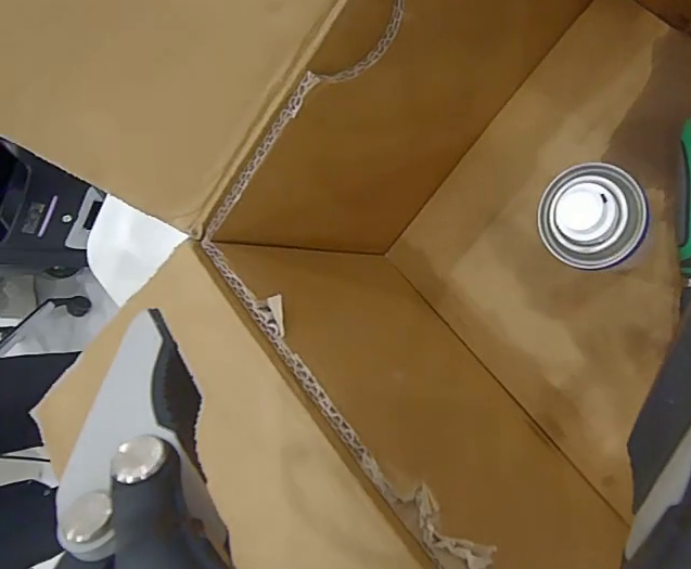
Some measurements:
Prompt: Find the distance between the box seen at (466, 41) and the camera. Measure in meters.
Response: Estimated at 0.242 meters.

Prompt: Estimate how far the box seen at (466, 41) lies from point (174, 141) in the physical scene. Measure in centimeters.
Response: I'd say 14.0 centimeters.

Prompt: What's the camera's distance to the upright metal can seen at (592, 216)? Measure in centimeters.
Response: Roughly 18.3 centimeters.

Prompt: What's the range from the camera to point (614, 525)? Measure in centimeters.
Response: The camera is 26.6 centimeters from point (614, 525).

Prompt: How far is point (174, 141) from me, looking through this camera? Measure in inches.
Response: Estimated at 8.8 inches.

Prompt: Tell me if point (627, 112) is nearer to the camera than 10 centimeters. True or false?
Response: False

